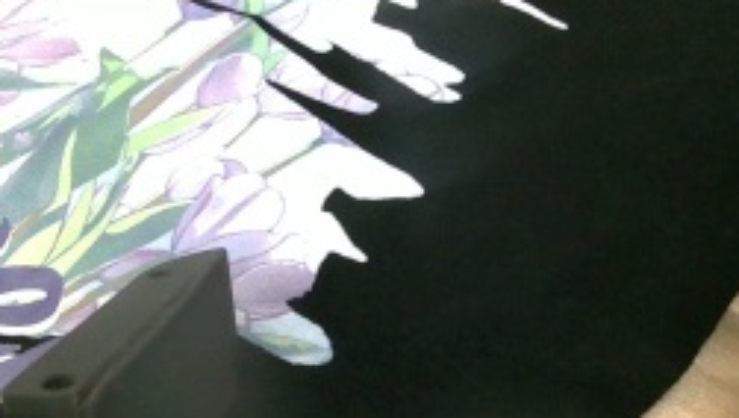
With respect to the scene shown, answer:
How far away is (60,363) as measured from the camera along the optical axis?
6.5cm

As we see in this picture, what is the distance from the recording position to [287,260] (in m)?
0.110

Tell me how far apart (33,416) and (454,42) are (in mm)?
102

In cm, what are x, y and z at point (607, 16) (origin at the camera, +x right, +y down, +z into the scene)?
(5.0, -4.0, 13.0)

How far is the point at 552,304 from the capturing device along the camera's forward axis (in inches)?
3.88

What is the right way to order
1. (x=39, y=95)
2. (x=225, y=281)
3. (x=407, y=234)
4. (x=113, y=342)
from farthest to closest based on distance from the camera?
(x=39, y=95), (x=407, y=234), (x=225, y=281), (x=113, y=342)

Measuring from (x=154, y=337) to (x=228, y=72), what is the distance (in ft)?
0.251

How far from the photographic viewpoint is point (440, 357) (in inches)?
3.81

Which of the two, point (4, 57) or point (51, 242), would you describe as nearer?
point (51, 242)

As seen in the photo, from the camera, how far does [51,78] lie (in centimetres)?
13.9

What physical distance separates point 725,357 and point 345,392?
59 millimetres

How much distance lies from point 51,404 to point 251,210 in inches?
2.36

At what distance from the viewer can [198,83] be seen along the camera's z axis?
0.134m

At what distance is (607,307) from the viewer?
9.7 cm

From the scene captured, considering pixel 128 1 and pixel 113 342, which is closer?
pixel 113 342

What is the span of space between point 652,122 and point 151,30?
10.4 cm

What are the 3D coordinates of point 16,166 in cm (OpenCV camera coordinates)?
(-6.5, -0.8, 12.8)

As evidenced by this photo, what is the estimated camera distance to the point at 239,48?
138 millimetres

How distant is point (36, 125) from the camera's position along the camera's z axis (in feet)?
0.435

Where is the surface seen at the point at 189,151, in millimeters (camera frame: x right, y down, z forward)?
(-33, -11, 125)

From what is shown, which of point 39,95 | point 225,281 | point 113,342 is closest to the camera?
point 113,342

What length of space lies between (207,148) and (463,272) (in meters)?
0.055

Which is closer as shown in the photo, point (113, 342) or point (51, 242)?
point (113, 342)
